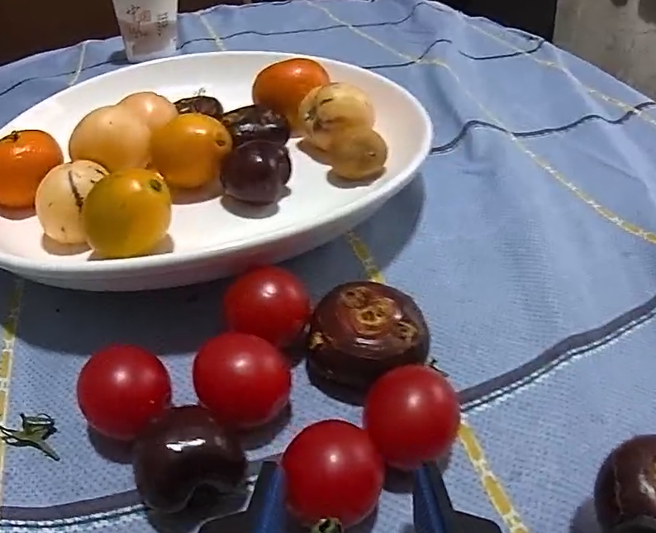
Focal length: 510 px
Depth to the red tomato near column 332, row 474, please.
11.4 cm.
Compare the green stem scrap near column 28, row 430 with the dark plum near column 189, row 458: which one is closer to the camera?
The dark plum.
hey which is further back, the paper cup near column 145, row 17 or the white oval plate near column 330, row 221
The paper cup.
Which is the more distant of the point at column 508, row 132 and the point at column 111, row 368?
The point at column 508, row 132.
